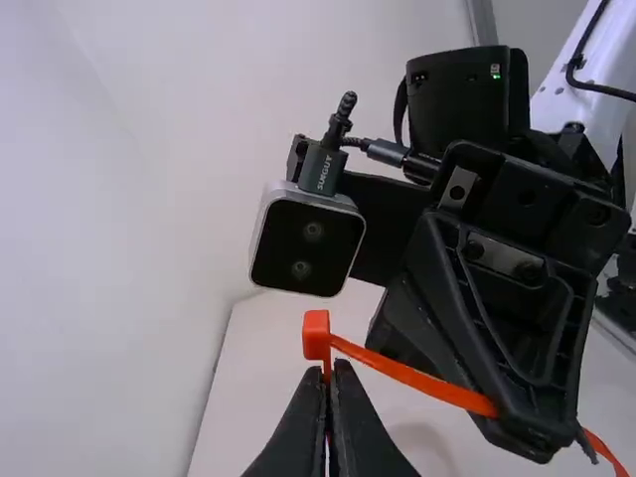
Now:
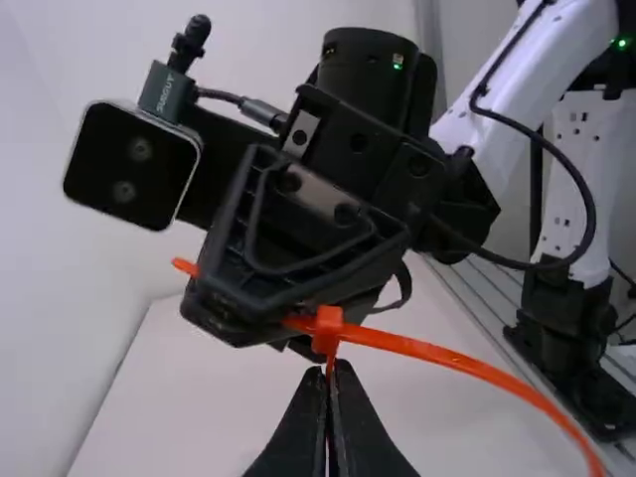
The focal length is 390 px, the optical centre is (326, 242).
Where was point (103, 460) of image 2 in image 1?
[219, 450]
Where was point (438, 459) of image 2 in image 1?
hidden
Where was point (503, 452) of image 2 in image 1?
[614, 426]
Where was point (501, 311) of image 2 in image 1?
hidden
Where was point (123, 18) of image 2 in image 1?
[181, 44]
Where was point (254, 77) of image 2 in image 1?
[306, 78]
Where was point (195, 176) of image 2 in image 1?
moved
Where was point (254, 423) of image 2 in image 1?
hidden
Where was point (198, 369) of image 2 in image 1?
[288, 363]
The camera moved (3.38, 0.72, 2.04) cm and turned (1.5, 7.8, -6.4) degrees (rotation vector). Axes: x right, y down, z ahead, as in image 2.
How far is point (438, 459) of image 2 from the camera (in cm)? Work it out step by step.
Match in image 1: hidden, so can't triangulate
Depth: about 46.6 cm
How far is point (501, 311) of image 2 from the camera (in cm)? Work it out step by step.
Match in image 1: hidden, so can't triangulate
Depth: about 63.3 cm
